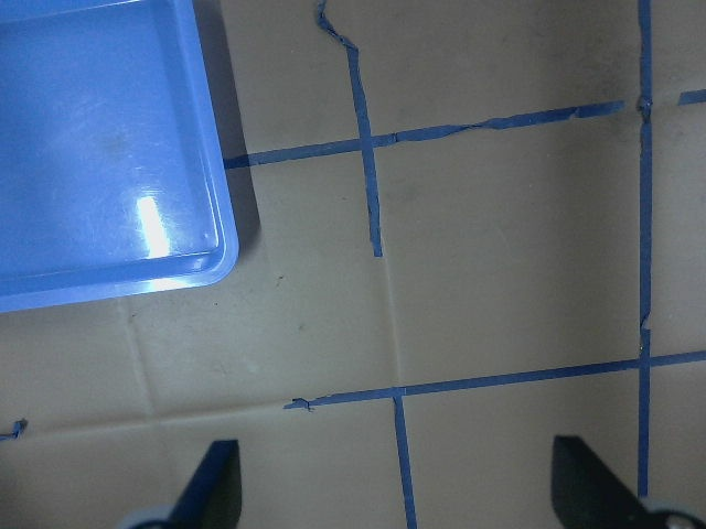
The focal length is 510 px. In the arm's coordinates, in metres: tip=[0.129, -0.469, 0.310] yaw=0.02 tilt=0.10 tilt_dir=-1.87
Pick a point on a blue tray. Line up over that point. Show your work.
Blue tray: pixel (116, 201)
Spot straight below the gripper: (380, 263)
Offset right in the picture ≈ -0.237 m
Offset up in the picture ≈ 0.061 m
Picture right, in the arm's axes = (cos(yaw), sin(yaw)) = (cos(0.02), sin(0.02)) = (1.000, 0.020)
Picture up, in the arm's axes = (-sin(yaw), cos(yaw)) = (-0.020, 1.000)
Move = offset right × picture right + offset up × picture up = -0.237 × (1.000, 0.020) + 0.061 × (-0.020, 1.000) = (-0.238, 0.056) m
New position = tip + move = (0.129, -0.469) + (-0.238, 0.056) = (-0.109, -0.413) m
Length of the move = √((-0.238)² + 0.056²) = 0.244 m
Lined up already (within 0.02 m)? 0.244 ≥ 0.02, so no
